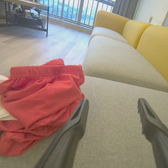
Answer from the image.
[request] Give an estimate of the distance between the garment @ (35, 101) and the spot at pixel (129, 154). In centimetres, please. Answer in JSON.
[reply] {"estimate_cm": 19.1}
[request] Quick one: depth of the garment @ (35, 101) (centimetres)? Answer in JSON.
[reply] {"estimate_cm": 20.5}
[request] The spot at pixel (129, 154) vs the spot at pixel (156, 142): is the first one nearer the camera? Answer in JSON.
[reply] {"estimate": false}
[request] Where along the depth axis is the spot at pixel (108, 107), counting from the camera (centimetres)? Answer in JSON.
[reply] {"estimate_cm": 32.7}
